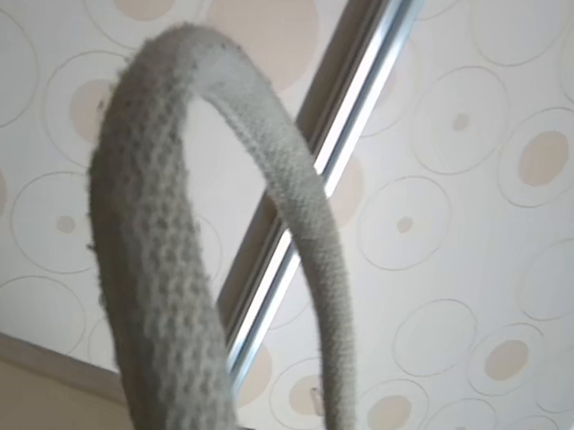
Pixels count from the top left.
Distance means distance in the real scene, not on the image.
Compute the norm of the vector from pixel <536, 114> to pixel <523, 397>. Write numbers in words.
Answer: Thirty-seven centimetres
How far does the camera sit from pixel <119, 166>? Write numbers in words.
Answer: Seven centimetres
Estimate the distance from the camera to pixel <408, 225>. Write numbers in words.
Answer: Sixty-one centimetres
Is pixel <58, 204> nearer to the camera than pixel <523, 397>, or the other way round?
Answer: Pixel <58, 204>
